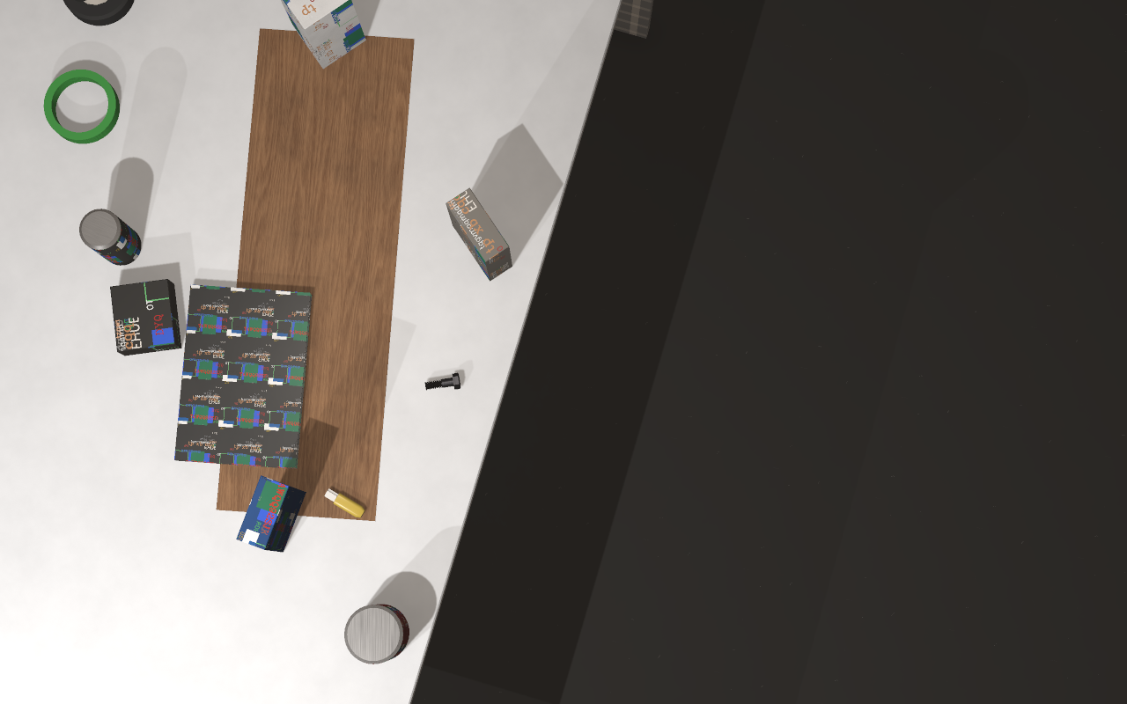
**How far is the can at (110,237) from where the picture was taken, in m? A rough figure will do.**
Measured from the camera, the can at (110,237) is 2.6 m away.

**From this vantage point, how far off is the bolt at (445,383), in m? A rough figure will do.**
The distance between the lens and the bolt at (445,383) is 2.7 m.

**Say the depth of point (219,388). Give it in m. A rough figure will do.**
Relative to the camera, point (219,388) sits at a depth of 2.6 m.

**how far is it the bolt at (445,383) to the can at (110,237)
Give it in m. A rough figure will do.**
Going straight from the bolt at (445,383) to the can at (110,237) covers 0.5 m.

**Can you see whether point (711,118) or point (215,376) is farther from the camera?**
In this photo, of point (711,118) and point (215,376), the more distant one is point (711,118).

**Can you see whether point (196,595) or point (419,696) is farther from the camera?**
In this photo, of point (196,595) and point (419,696), the more distant one is point (419,696).

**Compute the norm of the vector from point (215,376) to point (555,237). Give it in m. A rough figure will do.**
The distance of point (215,376) from point (555,237) is about 1.1 m.

